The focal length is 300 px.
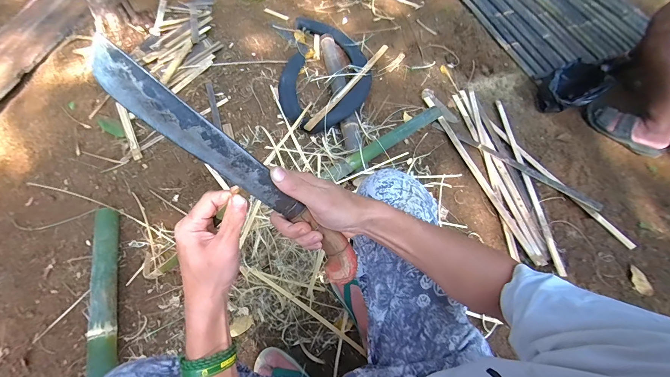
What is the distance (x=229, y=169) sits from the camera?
304mm

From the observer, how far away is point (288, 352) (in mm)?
746

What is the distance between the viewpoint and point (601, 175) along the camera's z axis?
106.7 centimetres

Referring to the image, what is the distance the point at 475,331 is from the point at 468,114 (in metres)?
0.903

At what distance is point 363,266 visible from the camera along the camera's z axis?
0.536 metres

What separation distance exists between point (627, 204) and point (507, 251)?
49.6 centimetres

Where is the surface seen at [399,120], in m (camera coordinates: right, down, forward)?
(0.247, -0.260, 1.152)

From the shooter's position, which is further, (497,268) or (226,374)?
(497,268)

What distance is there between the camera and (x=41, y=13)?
1.291m

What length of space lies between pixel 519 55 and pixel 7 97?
2.066 m

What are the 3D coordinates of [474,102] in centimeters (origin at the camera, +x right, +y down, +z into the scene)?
(55.7, -34.5, 120.8)

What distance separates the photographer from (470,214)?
0.980 meters

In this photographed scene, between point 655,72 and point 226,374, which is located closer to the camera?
point 226,374

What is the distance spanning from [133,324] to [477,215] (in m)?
1.031

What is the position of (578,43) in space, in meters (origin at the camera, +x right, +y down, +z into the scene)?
(1.194, -0.710, 1.478)

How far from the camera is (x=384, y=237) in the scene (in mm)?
363

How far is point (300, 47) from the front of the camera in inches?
51.77

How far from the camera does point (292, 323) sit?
779 millimetres

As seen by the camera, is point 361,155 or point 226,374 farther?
point 361,155

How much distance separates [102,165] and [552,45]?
1.967 m

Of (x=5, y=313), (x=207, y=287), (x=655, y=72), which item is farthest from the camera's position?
(x=655, y=72)

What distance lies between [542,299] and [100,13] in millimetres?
1396

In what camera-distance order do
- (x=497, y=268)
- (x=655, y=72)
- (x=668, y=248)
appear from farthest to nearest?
(x=655, y=72) → (x=668, y=248) → (x=497, y=268)
